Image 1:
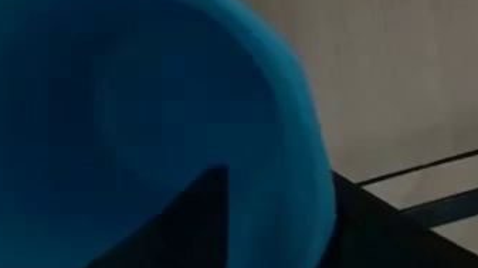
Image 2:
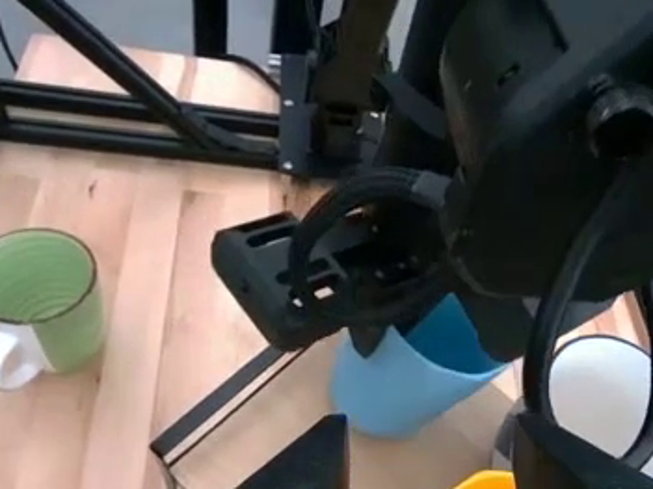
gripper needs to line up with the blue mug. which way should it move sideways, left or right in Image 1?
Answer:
Left.
